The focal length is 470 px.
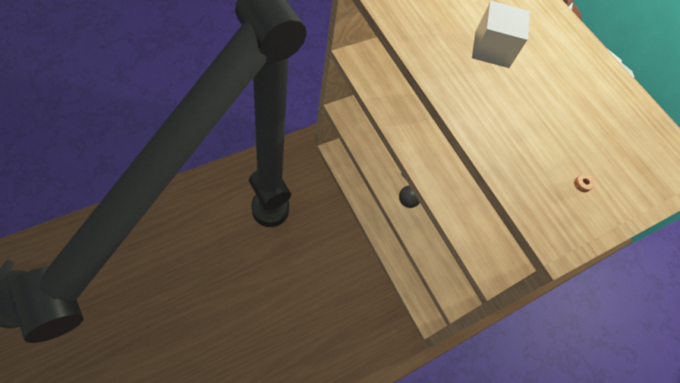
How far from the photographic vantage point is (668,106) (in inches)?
43.39

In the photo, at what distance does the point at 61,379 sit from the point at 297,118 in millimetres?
1360

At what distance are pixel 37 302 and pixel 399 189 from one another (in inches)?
22.91

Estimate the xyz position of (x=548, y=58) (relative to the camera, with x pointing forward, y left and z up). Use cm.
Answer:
(64.0, -28.5, 18.1)

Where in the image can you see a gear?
(583,183)

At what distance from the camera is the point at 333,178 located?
105.2 cm

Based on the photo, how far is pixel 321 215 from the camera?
1.01 m

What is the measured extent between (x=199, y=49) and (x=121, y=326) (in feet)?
4.99

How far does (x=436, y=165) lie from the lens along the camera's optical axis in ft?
2.37

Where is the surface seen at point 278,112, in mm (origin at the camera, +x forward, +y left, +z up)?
(664, 88, 112)

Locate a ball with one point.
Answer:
(407,197)

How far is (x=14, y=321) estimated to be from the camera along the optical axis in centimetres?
57.1

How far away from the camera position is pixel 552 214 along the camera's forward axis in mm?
528

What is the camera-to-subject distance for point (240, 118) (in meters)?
1.95

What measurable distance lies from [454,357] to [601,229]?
1.21 meters

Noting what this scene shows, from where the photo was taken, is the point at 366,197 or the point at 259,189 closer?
the point at 259,189

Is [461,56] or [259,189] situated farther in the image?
[259,189]

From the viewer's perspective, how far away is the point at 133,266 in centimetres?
91.4

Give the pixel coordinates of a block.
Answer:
(501, 34)
